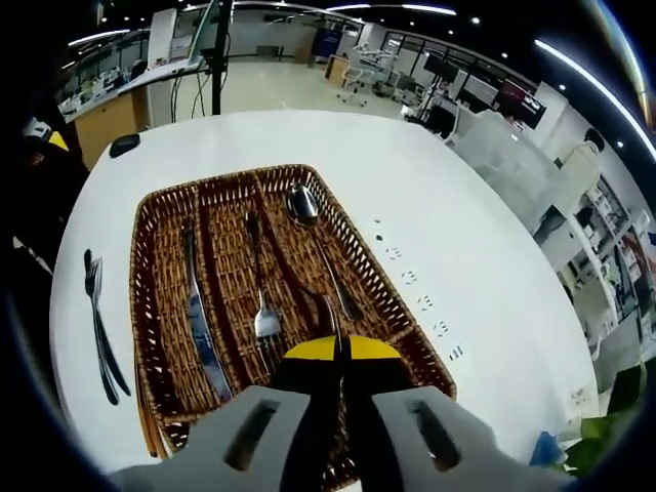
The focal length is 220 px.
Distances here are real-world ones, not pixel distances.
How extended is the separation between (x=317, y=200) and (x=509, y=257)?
18.13 inches

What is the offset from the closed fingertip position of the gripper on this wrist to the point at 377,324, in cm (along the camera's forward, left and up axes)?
(9.8, -3.2, -3.8)

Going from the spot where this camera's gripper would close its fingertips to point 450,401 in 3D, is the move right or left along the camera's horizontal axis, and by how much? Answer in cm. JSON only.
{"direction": "right", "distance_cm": 2.6}

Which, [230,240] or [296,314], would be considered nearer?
[296,314]

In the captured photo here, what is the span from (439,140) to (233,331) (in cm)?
90.8

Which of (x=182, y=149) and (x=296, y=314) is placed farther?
(x=182, y=149)

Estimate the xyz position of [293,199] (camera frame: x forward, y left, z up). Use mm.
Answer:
(279, 60, 54)

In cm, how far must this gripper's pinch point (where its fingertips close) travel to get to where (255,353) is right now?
11.6

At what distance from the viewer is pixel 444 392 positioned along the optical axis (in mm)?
156

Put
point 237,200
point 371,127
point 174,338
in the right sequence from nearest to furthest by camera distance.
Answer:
point 174,338, point 237,200, point 371,127

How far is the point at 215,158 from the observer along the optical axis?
0.343 metres

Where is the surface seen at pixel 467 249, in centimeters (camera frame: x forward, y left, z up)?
(36.3, -24.8, -1.8)

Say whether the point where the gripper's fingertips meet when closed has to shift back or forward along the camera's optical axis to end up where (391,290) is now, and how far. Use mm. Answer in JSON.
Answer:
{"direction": "forward", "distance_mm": 81}

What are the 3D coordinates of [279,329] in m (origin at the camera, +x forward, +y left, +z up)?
(0.196, 0.059, -0.089)

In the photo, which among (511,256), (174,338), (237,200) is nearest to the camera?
(174,338)

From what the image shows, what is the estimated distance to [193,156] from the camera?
0.334 meters

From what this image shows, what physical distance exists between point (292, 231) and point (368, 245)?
106 mm

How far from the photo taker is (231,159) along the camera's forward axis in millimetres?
349

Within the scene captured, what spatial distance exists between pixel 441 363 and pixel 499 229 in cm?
46.7

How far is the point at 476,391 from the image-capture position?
0.194 m

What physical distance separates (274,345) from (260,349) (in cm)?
1.4

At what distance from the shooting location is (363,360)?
8.3 centimetres

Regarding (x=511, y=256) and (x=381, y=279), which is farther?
(x=511, y=256)

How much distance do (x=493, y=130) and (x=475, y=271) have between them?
0.652 m

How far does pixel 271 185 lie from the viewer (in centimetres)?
29.5

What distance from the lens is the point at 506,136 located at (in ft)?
1.847

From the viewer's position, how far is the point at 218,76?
516mm
